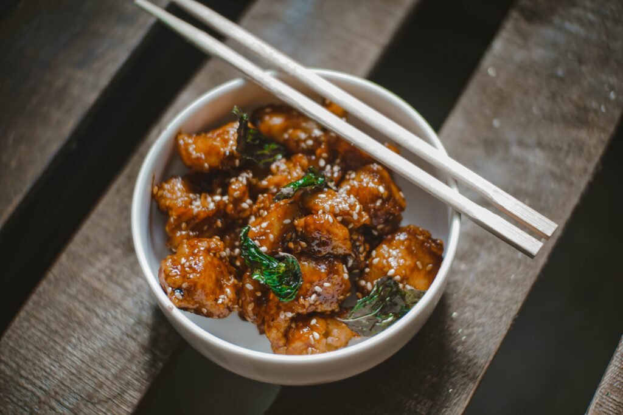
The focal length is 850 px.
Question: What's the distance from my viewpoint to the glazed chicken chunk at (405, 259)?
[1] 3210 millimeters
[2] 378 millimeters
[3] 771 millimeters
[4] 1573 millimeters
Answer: 2

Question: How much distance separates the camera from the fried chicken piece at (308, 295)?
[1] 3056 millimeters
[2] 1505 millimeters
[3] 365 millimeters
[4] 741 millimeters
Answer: 3

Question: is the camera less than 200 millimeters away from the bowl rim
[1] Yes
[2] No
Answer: 2

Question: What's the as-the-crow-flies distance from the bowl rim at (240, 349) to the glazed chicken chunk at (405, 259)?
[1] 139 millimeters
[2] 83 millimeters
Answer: 2

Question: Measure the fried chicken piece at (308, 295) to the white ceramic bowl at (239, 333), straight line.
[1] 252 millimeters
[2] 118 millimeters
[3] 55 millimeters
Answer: 3

